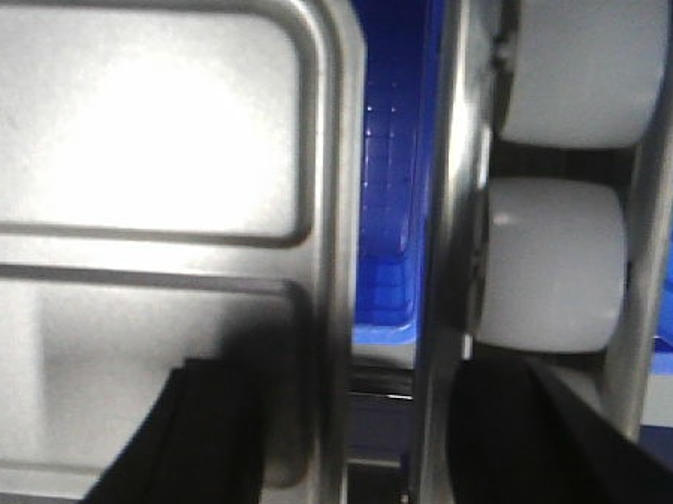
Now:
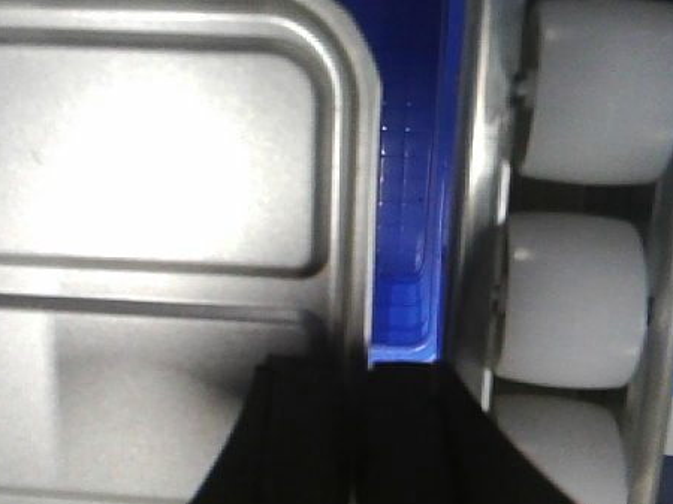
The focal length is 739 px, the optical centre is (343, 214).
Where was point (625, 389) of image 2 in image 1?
[604, 352]
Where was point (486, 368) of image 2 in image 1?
[466, 333]
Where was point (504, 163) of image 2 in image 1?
[485, 127]
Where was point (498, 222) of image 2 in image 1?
[479, 186]
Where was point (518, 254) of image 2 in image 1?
[498, 219]
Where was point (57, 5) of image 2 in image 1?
out of view
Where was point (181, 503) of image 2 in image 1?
hidden
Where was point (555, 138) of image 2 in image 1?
[536, 100]
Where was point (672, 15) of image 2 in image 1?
out of view
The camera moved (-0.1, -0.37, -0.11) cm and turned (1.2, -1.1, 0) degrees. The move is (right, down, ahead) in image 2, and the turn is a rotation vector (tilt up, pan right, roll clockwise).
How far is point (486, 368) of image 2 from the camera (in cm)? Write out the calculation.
Same point in image 1: (466, 333)
Lens distortion: small
With the camera's turn undone = (466, 333) rotated by (-1.2, 1.1, 0) degrees = (481, 349)
Shift in y = 349 - 368 = -19 px
Pixels from centre = 349 - 214 = 135 px
Depth = (focal length * move down - pixels from centre * move ahead) / shift = (739 * (-0.37) - 135 * (-0.11)) / (-19) = (-273.43 - (-14.85)) / (-19) = -258.58 / (-19) = 13.6 cm
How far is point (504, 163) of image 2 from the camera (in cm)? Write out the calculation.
Same point in image 1: (485, 127)
Lens distortion: small
With the camera's turn undone = (485, 127) rotated by (-1.2, 1.1, 0) degrees = (499, 142)
Shift in y = 142 - 163 = -21 px
Pixels from centre = 142 - 214 = -72 px
Depth = (focal length * move down - pixels from centre * move ahead) / shift = (739 * (-0.37) - (-72) * (-0.11)) / (-21) = (-273.43 - 7.92) / (-21) = -281.35 / (-21) = 13.4 cm
